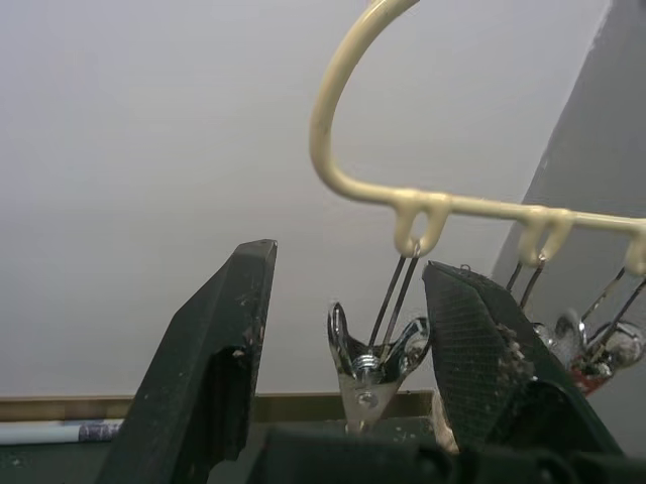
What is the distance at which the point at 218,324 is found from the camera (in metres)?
0.066

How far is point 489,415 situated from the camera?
6.8 cm

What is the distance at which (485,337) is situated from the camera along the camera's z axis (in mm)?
72

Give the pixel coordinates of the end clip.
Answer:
[371, 363]

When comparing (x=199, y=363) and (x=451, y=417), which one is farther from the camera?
(x=451, y=417)

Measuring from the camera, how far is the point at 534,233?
0.160 metres

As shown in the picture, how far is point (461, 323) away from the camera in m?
0.082

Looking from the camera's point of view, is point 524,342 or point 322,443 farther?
point 524,342

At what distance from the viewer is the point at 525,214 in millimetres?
158

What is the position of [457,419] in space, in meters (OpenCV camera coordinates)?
(0.027, 0.036, 0.079)

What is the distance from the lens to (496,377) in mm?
67

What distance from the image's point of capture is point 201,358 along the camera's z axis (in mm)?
60

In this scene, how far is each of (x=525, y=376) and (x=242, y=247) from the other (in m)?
0.061

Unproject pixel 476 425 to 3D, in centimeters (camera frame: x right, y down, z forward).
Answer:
(2.8, 3.3, 7.1)

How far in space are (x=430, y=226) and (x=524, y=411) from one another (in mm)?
89
